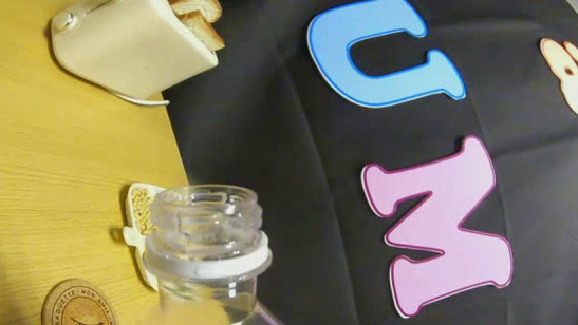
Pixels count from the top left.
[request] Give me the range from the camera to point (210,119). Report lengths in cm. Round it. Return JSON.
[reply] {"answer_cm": 71}
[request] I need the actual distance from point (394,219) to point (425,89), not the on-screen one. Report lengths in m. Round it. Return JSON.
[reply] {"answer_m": 0.32}
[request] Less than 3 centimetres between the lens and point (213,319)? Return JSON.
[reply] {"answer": false}
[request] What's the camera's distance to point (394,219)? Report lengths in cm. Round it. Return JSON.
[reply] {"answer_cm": 66}
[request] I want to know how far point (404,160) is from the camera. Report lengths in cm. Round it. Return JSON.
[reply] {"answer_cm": 68}
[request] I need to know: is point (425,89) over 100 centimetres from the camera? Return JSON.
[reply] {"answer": false}
